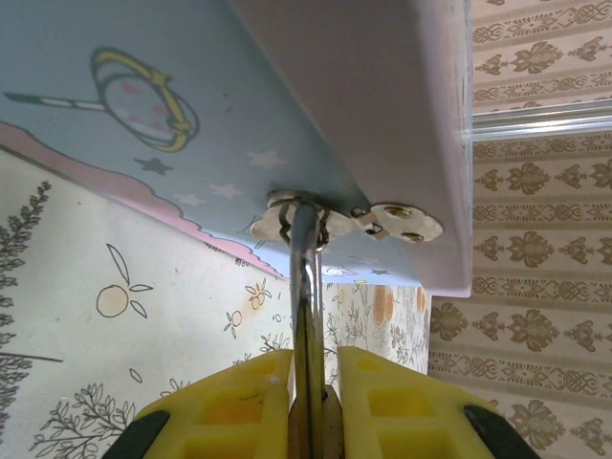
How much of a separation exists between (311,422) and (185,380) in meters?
0.06

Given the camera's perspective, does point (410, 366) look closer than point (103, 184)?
No

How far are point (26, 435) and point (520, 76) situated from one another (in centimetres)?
78.0

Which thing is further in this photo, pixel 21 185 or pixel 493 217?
pixel 493 217

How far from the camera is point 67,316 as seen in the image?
8.0cm

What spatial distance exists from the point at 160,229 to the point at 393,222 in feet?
0.21

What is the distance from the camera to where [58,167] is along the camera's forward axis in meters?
0.07

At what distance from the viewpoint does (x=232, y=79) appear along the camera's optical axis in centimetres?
4.7

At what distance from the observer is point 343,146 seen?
5.4 cm

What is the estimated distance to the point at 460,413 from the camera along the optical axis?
0.200ft

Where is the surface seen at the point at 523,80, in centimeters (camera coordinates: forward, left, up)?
(65.5, -38.1, 26.5)

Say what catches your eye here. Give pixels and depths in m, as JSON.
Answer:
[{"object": "pale blue cartoon tin", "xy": [144, 96], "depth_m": 0.052}]

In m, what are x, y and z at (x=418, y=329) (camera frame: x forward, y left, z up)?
(0.515, -0.151, -0.138)

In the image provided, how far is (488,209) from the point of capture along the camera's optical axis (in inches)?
27.96

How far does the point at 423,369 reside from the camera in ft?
1.82

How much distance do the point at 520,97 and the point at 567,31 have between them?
0.15m

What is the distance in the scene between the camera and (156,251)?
0.10 meters

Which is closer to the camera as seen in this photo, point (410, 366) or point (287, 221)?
point (287, 221)
